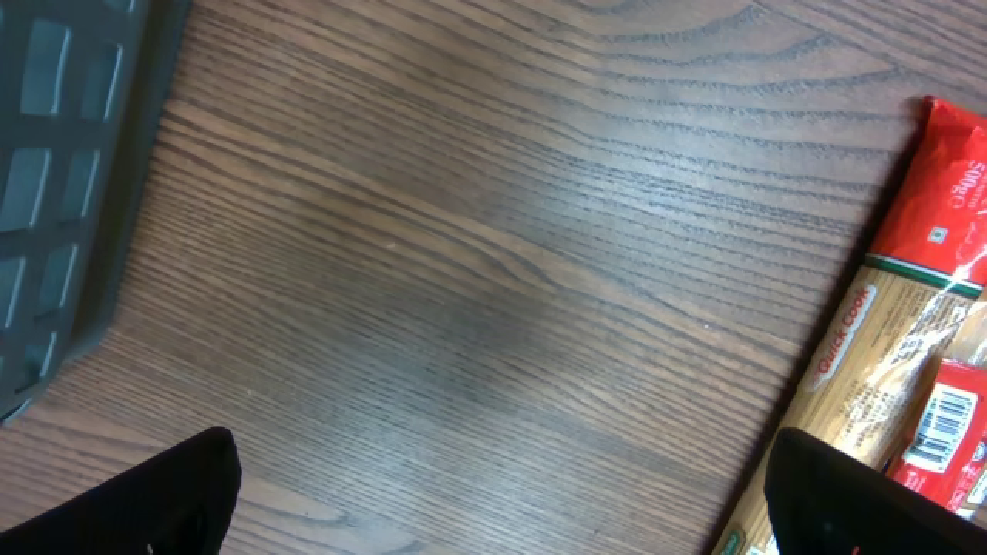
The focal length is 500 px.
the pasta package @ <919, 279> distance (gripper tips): 195 mm
